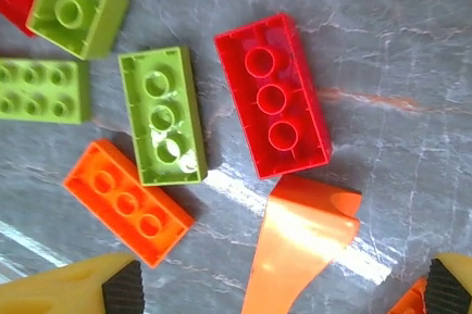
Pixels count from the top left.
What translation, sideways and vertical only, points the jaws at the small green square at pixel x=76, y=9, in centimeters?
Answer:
The in-plane displacement between the gripper axis and the small green square at pixel x=76, y=9 amounts to 9.5 centimetres to the left and 3.0 centimetres up.
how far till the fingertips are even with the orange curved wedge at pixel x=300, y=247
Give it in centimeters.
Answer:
Measured along the approach axis, the fingertips are short of the orange curved wedge at pixel x=300, y=247 by 6.4 centimetres.
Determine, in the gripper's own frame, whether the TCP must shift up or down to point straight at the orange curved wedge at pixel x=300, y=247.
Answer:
In the gripper's frame, the vertical direction toward the orange curved wedge at pixel x=300, y=247 is down.
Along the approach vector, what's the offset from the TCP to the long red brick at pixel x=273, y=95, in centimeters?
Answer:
The forward offset of the long red brick at pixel x=273, y=95 from the gripper's fingertips along the tool axis is 9.8 centimetres.
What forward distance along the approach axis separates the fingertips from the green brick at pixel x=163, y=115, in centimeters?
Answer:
Depth-wise, along the approach, the green brick at pixel x=163, y=115 lies in front of the fingers by 11.4 centimetres.
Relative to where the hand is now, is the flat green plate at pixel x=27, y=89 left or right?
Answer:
Relative to the gripper, the flat green plate at pixel x=27, y=89 is on the left.
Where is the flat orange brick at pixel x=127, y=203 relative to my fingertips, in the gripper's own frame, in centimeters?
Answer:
In the end effector's own frame, reaching the flat orange brick at pixel x=127, y=203 takes a move of 7.9 centimetres to the left, 6.4 centimetres down and 10.5 centimetres forward.
